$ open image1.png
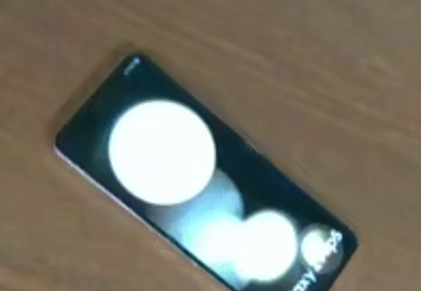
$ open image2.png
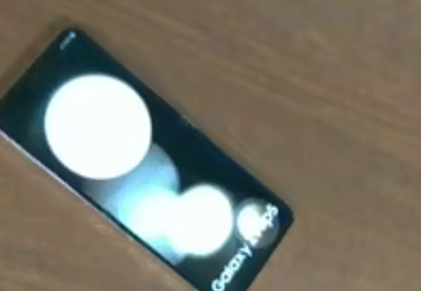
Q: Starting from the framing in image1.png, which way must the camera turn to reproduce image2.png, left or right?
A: right
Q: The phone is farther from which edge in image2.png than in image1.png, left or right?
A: right
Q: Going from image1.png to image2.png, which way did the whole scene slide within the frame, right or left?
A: left
